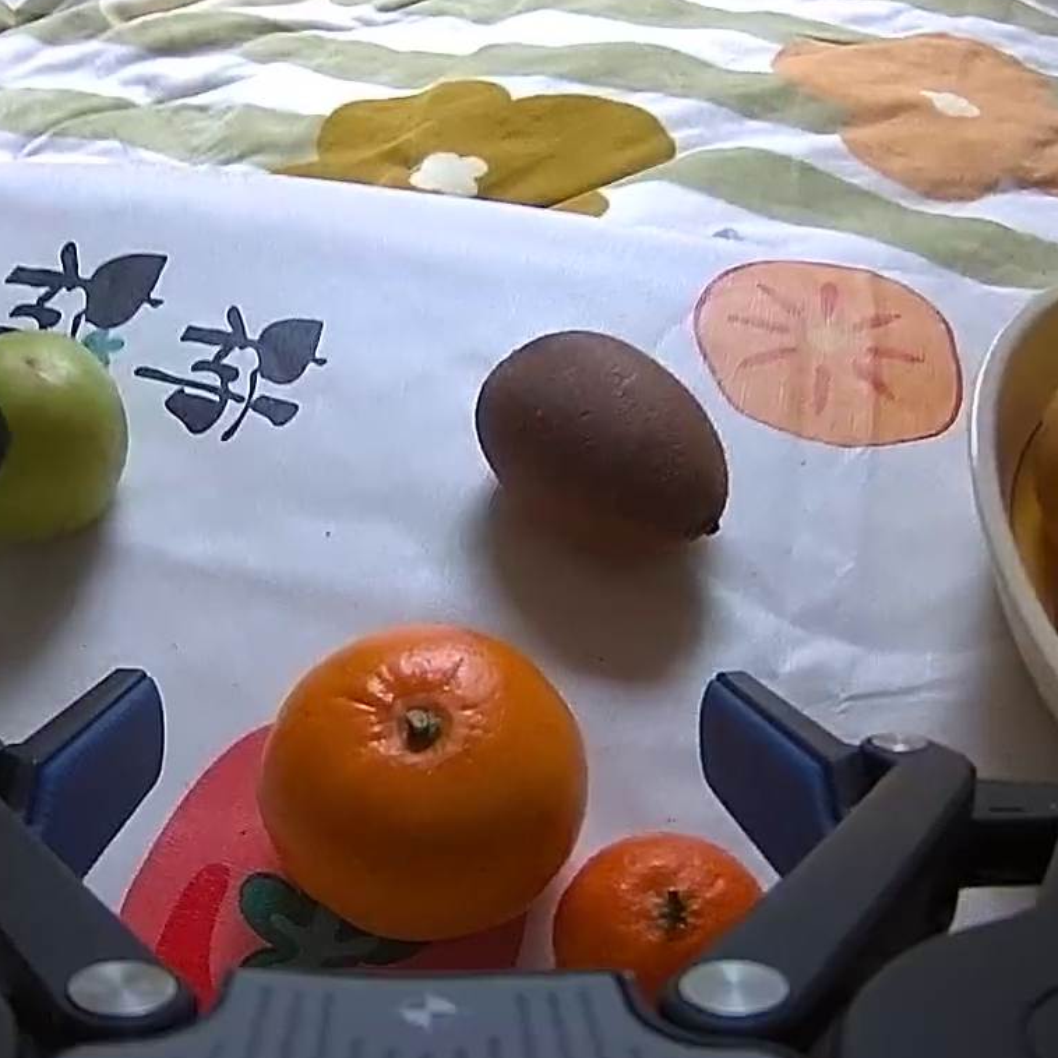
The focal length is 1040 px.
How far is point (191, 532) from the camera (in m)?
0.253
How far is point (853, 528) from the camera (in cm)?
24.0
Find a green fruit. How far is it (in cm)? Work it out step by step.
Location: (57, 398)
Edges: (33, 332), (33, 539)
Span in pixels = 539 - 332 = 207 px
Actual span ≈ 5.0 cm
Depth = focal length × actual span / span in pixels = 1040 × 5.0 / 207 = 25.1 cm
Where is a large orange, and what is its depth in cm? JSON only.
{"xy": [422, 794], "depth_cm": 16.0}
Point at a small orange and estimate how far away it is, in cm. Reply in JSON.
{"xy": [646, 902], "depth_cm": 15.6}
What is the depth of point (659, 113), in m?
0.714
